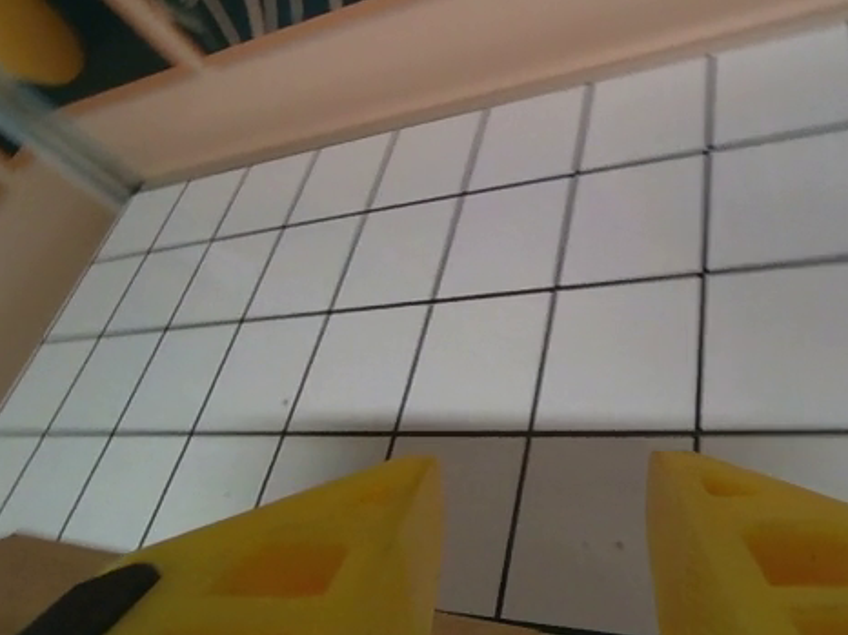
[request] Left of the end effector or right of it, where's the cardboard at <0, 583>?
[reply] Left.
[request] Gripper-frame vertical error to the cardboard at <0, 583>? Round it.
[reply] 19 cm down.
[request] Can you tell how far the cardboard at <0, 583> is from the camera? Round it.
[reply] Roughly 29 cm.
